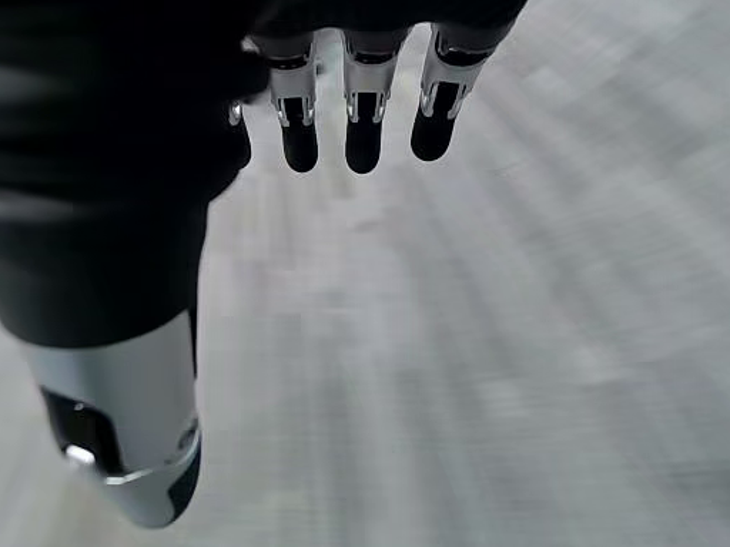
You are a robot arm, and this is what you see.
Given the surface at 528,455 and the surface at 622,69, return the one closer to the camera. The surface at 528,455.
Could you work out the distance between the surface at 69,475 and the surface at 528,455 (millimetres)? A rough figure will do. 676 mm.
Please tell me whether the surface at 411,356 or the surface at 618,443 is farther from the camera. The surface at 411,356.
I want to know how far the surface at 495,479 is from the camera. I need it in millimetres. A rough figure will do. 482 mm.
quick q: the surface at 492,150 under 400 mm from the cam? No.
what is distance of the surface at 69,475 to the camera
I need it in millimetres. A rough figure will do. 676 mm.
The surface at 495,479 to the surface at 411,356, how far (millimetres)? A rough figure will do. 167 mm.
